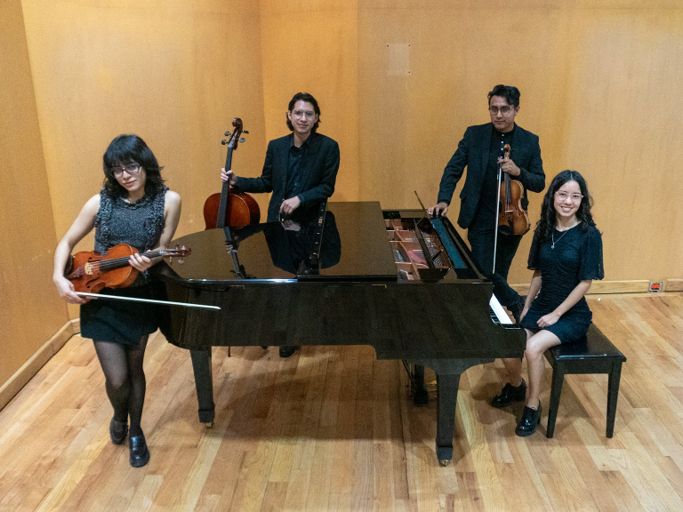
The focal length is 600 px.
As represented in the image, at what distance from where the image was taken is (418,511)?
218 centimetres

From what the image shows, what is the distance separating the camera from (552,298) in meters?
2.57

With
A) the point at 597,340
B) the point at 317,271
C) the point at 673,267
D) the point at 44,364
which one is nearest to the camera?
the point at 317,271

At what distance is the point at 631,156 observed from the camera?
13.0 ft

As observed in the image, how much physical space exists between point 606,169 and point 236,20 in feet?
8.64

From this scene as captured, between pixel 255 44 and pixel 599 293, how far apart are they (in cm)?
295

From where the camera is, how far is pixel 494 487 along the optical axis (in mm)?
2296

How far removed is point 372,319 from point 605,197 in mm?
2631

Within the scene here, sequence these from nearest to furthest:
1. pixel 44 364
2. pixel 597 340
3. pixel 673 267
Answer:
pixel 597 340 → pixel 44 364 → pixel 673 267

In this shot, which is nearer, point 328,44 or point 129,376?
point 129,376

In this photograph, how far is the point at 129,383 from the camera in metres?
2.43

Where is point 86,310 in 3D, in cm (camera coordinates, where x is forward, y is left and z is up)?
(225, 94, -20)

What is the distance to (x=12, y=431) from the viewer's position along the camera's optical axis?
273 cm

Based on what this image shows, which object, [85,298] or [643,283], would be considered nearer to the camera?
[85,298]

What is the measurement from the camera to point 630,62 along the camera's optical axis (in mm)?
3776

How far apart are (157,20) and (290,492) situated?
9.20 ft

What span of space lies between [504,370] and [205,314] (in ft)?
5.88

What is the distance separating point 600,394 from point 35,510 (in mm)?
2522

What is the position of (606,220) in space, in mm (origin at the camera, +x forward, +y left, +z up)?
(4083, -1813, 240)

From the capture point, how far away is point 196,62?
387cm

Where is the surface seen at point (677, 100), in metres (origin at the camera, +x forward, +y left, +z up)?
(3.84, -2.16, 1.00)

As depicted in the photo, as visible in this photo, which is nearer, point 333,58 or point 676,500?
point 676,500

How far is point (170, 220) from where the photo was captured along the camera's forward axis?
90.0 inches
